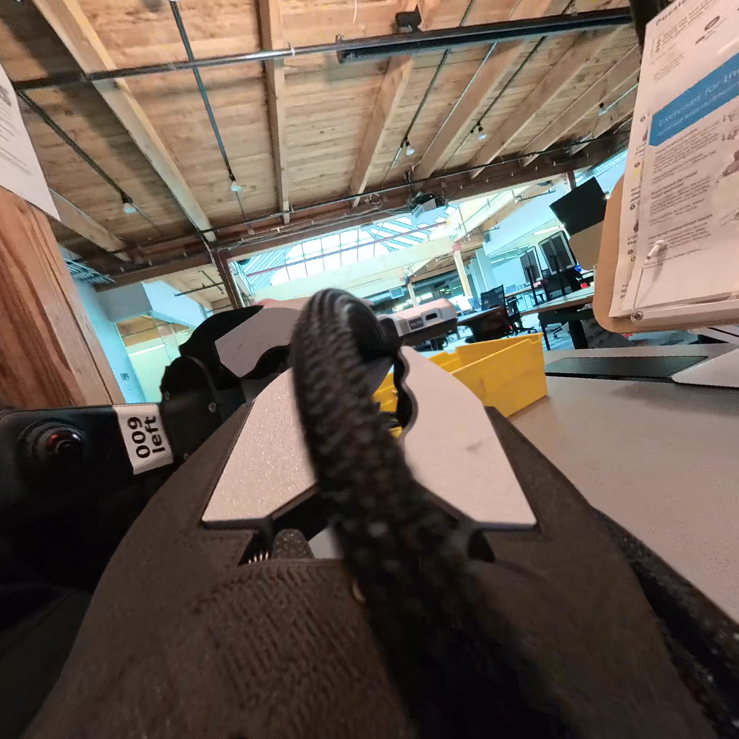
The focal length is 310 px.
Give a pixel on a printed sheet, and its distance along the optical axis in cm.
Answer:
(679, 180), 36.0 cm

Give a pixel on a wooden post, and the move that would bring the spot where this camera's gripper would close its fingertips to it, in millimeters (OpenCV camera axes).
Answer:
[40, 320], offset (-700, -97, 514)

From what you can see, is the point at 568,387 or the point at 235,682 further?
the point at 568,387

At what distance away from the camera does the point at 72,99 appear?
2.444m

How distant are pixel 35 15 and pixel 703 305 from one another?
11.612 feet

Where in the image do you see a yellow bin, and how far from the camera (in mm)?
(500,372), 458 mm

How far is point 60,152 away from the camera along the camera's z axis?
9.306 feet

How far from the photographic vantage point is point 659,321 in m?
0.350

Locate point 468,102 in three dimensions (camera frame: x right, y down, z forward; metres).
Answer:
(1.253, -3.375, 3.920)

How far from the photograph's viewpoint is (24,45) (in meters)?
2.005

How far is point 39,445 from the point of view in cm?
12.6

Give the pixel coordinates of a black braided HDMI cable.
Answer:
[344,400]

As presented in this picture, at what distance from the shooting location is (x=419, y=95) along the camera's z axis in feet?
12.151

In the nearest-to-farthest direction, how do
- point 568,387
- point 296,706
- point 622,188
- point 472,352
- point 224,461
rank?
point 296,706
point 224,461
point 622,188
point 568,387
point 472,352

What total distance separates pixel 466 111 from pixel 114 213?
15.299 ft

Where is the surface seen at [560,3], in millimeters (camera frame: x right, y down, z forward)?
(1859, -3569, 3021)

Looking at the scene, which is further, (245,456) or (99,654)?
(245,456)

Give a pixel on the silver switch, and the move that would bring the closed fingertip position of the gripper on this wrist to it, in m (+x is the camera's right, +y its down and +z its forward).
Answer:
(423, 318), offset (0.024, -0.015, -0.008)

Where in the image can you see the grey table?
(619,460)

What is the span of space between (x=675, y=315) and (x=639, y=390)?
0.438 ft

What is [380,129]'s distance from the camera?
3.675 metres

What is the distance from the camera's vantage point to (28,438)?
12.3 cm

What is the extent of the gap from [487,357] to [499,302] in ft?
13.245
